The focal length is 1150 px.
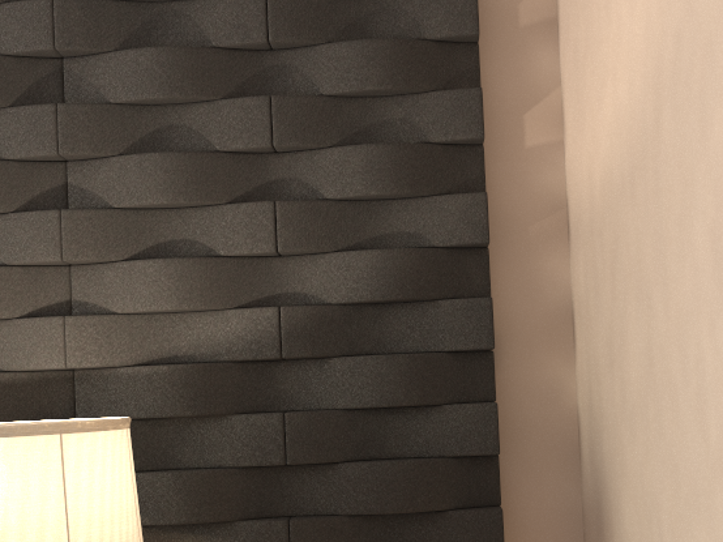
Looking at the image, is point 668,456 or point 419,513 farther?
point 419,513

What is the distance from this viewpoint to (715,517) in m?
1.06

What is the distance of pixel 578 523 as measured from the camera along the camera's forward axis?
219cm

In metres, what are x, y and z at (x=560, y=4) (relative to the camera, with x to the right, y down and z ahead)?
(0.38, -0.51, 2.22)

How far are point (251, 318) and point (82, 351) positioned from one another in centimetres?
32

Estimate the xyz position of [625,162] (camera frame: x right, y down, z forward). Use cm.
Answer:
(35, -14, 152)

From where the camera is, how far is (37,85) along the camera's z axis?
2.28 metres

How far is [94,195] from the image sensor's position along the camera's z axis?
225cm

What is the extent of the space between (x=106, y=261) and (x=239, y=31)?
19.8 inches

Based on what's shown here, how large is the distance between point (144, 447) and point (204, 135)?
60cm

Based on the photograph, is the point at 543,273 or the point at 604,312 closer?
the point at 604,312

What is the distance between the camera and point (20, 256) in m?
2.22

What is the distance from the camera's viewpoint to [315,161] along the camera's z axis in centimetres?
222

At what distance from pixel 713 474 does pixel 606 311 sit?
701 millimetres

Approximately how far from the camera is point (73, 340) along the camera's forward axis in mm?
2189

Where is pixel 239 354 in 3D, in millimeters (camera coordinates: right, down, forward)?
(-227, 158, 2180)

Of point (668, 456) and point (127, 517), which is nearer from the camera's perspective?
point (668, 456)

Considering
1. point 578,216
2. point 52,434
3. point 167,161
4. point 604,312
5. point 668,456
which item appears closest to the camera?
point 668,456

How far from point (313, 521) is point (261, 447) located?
0.56ft

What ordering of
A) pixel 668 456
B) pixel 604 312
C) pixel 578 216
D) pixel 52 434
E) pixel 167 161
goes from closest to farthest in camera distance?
pixel 668 456 → pixel 52 434 → pixel 604 312 → pixel 578 216 → pixel 167 161

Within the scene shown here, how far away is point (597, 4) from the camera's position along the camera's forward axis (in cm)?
173

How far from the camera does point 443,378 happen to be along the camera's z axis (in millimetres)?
2159

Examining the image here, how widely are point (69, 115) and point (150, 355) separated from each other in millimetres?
473
